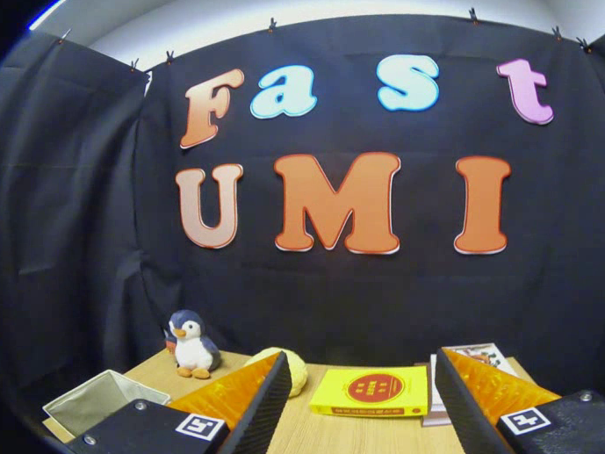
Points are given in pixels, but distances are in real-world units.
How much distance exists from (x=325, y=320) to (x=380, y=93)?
0.810 m

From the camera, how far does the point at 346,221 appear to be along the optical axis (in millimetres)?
808

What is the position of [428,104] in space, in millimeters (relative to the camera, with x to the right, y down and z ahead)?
(336, -404, 690)

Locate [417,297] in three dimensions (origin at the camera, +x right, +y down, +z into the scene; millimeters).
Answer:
(317, 228, 739)

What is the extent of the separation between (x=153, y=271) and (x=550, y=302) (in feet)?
4.868

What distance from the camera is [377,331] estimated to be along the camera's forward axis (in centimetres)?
79.1

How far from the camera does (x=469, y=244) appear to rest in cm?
67.7

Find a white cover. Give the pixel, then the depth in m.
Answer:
(481, 349), 0.550 m

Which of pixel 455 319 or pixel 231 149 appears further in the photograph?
pixel 231 149

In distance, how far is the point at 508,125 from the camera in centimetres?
60.6

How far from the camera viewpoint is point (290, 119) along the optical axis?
0.865 m

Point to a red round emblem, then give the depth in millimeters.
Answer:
(370,391), 524 millimeters

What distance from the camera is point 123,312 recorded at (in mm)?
1008

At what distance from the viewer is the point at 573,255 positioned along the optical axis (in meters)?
0.546

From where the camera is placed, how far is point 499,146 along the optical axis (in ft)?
2.050

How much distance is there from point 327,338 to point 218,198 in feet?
2.148

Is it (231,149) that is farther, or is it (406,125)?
(231,149)

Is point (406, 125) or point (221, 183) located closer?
point (406, 125)

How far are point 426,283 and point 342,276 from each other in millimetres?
242
